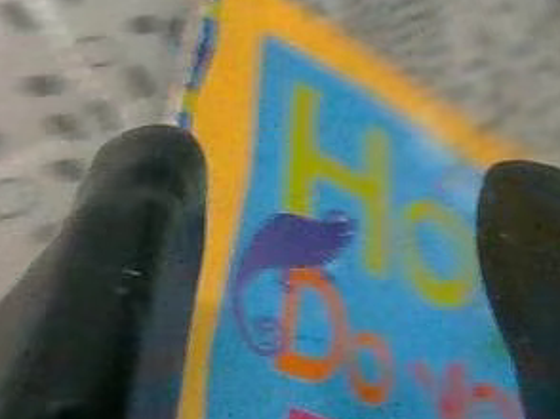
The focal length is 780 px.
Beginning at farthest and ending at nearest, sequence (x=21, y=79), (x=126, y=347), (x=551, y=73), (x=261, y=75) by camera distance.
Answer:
(x=551, y=73) → (x=261, y=75) → (x=21, y=79) → (x=126, y=347)

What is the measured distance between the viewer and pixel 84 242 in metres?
0.073

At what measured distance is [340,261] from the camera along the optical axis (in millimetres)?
175

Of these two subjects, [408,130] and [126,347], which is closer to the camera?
[126,347]

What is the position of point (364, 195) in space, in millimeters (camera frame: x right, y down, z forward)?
(21, -4, 188)

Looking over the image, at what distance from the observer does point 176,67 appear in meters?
0.171

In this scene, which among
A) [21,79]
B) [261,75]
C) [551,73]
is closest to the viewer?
[21,79]

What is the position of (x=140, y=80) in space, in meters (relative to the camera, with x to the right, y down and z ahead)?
(-0.030, -0.028, 0.165)

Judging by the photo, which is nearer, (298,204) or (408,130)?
(298,204)

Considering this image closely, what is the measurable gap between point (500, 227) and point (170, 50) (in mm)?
100

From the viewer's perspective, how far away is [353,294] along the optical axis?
174mm

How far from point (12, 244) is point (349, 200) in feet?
0.258

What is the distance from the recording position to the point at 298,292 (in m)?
0.165

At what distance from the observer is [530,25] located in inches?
10.89

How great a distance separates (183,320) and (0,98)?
0.081 meters

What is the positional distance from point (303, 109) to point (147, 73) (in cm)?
4.0

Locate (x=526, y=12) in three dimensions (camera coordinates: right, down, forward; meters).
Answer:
(0.091, -0.073, 0.278)

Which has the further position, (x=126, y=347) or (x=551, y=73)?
(x=551, y=73)

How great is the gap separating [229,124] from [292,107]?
2.0 cm

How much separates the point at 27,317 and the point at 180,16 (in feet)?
0.405

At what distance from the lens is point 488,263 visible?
9.9 cm

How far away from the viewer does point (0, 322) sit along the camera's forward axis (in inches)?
2.69

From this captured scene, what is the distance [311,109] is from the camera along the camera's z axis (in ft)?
0.615
